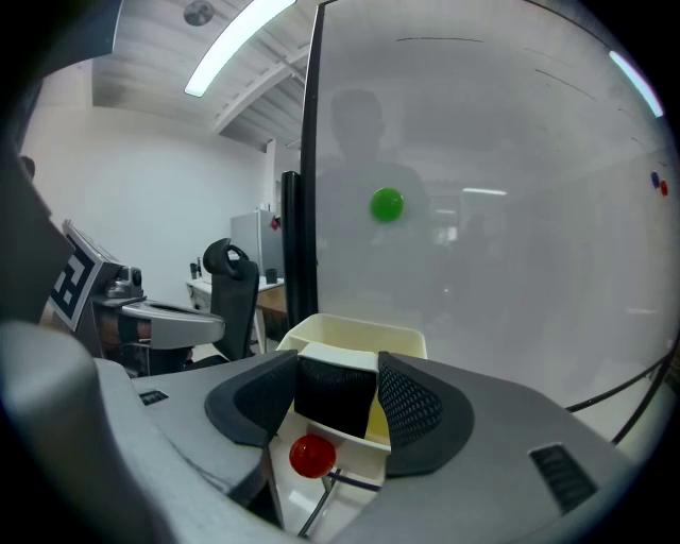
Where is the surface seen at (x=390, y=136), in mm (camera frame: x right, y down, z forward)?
(49, -131, 127)

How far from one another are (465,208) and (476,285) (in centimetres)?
6.7

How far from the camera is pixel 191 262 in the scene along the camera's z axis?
159.5 centimetres

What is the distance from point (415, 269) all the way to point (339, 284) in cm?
7.7

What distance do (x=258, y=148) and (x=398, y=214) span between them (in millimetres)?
3348

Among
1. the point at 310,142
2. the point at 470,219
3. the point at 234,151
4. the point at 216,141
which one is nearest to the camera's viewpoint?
the point at 470,219

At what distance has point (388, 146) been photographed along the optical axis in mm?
129

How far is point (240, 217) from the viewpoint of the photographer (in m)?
1.91

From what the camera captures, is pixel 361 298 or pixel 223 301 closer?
pixel 361 298

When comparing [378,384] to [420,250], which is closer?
[378,384]

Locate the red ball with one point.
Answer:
(312, 455)

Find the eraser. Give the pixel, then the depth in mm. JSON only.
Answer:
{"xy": [334, 390], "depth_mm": 79}

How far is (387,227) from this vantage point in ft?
0.47

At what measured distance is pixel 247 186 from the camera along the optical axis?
86.93 inches

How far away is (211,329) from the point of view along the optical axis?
144mm

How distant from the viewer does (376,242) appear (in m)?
0.15

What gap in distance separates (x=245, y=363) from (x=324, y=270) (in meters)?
0.12

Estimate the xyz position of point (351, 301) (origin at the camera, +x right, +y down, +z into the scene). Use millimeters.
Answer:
(12, 32, 165)

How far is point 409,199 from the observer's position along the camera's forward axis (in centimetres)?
13.0
